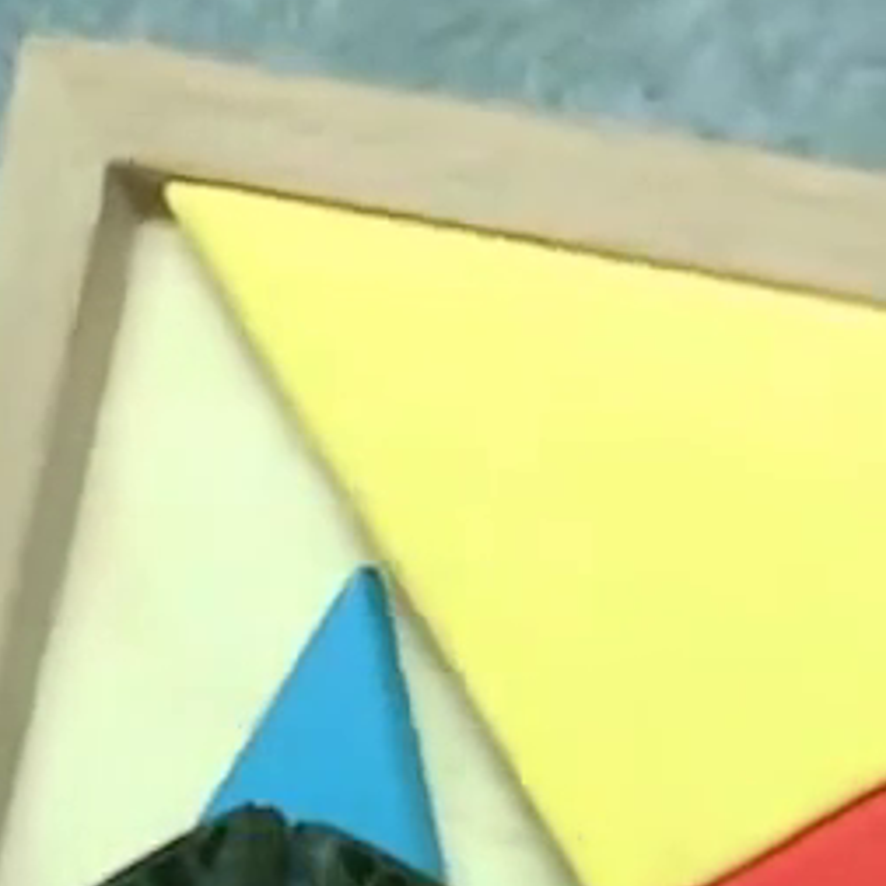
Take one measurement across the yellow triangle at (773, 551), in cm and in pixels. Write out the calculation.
Physical size ≈ 4.3 cm
Edge pixels: (714, 877), (820, 299)
Apparent size = sqrt((820 - 714)^2 + (877 - 299)^2) = 588 px
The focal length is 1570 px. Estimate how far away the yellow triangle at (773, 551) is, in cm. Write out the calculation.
Distance from the camera = focal length * physical size / apparent size = 1570 * 4.3 / 588 = 11.5 cm
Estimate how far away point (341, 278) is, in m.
0.124
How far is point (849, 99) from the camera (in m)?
0.125
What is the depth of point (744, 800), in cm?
11.6
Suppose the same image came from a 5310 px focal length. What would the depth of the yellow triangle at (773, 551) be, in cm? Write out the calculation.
Distance from the camera = focal length * physical size / apparent size = 5310 * 4.3 / 588 = 38.8 cm
